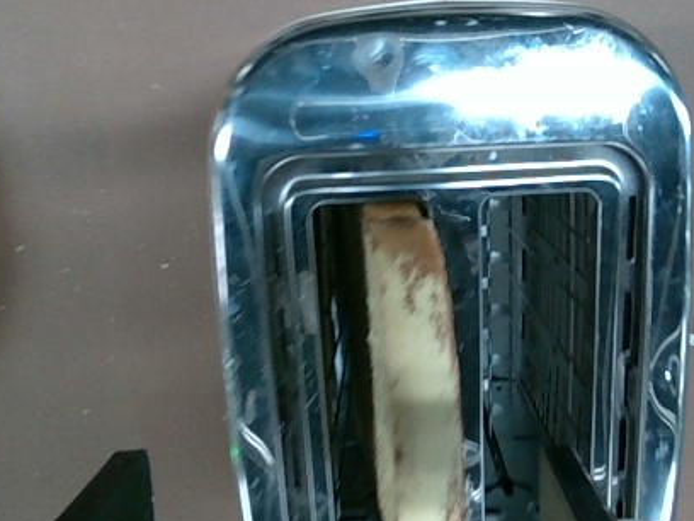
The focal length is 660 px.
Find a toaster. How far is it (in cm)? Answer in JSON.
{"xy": [528, 121], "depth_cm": 19.4}
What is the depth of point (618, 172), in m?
0.199
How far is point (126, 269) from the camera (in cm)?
39.2
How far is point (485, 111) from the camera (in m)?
0.193
